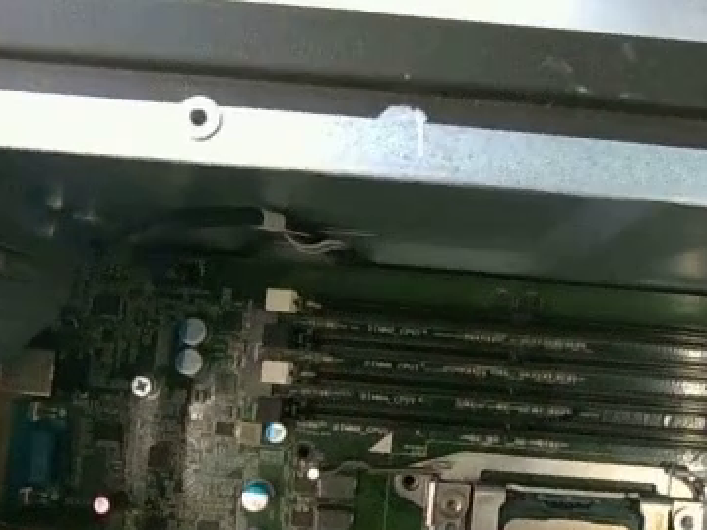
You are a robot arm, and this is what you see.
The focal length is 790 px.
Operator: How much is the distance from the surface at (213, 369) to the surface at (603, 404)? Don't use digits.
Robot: Twelve centimetres.
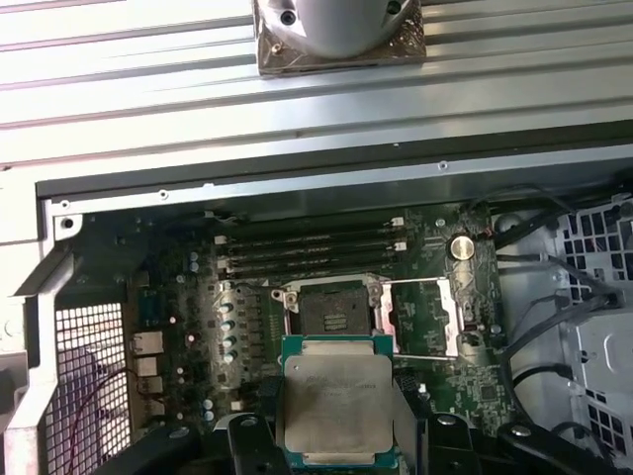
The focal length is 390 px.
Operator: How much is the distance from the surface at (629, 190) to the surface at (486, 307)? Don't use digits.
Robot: Thirteen centimetres.
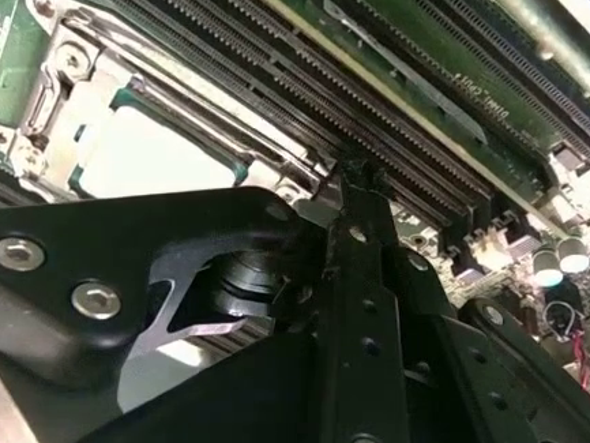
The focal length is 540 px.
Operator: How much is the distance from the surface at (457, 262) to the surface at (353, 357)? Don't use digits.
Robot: Nine centimetres.
